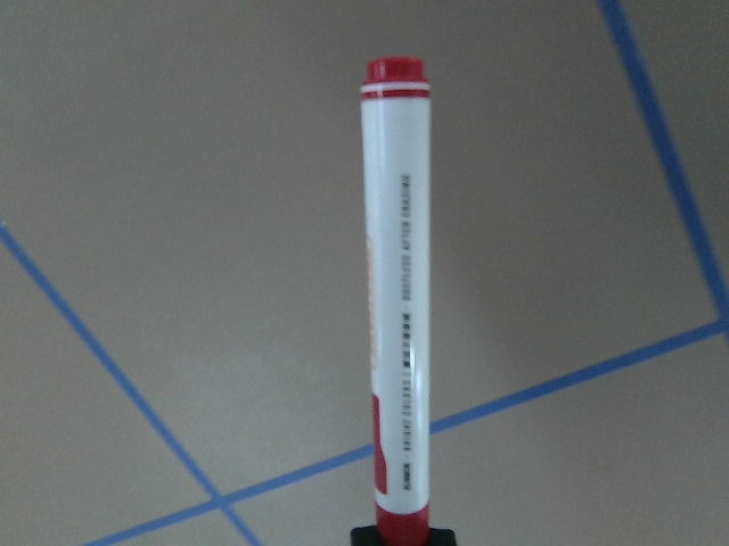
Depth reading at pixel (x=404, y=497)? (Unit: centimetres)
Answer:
It's about 13.0cm away.
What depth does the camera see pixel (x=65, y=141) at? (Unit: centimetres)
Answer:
I'd estimate 33.5cm.
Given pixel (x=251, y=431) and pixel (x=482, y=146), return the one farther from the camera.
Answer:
The farther one is pixel (x=251, y=431).
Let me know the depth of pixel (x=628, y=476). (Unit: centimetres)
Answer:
Estimated at 39.0cm.
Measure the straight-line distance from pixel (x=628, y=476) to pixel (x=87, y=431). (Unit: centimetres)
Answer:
About 42.2cm, straight-line.
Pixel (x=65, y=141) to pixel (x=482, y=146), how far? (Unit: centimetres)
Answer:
About 26.1cm, straight-line.
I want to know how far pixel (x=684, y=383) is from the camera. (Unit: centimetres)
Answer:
Around 35.7cm.
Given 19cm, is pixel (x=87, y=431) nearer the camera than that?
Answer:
No.
